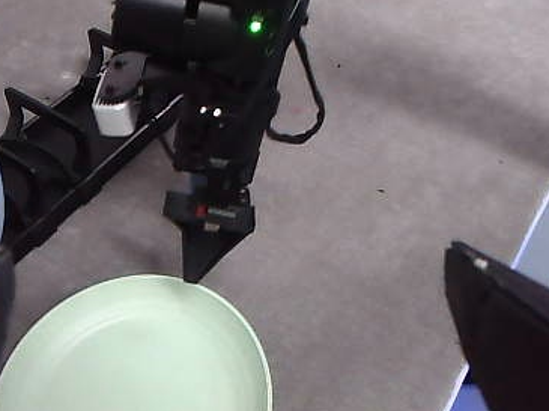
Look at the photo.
- How far ahead, along the approach direction, is the green plate at (x=130, y=386) from the gripper fingers? (in inches) Answer in a sentence.
- Measured along the approach axis, the fingertips are short of the green plate at (x=130, y=386) by 11.9 inches.
- What lateral and vertical jog brings the TCP onto the line toward the green plate at (x=130, y=386)? (in inches) Answer in a sentence.
- Getting the TCP in line with the green plate at (x=130, y=386) takes 3.0 inches to the left and 11.4 inches down.
